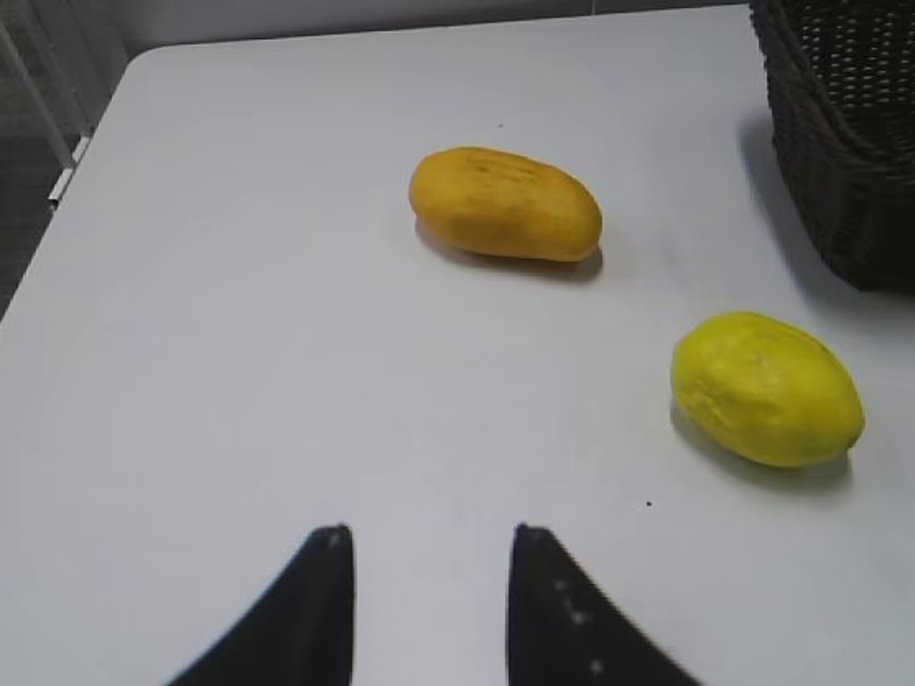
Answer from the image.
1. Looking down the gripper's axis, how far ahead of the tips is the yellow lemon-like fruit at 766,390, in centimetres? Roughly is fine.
Around 21 cm forward.
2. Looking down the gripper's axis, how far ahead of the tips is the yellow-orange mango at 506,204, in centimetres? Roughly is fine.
Around 33 cm forward.
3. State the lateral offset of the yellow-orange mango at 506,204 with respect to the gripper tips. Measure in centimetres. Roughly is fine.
My estimate is 4 cm to the right.
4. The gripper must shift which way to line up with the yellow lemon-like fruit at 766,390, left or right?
Confirmed: right.
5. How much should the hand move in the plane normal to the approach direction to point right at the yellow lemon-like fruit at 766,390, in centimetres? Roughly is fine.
Move 14 cm to the right and 5 cm down.
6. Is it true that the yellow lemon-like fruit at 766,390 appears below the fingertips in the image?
No.
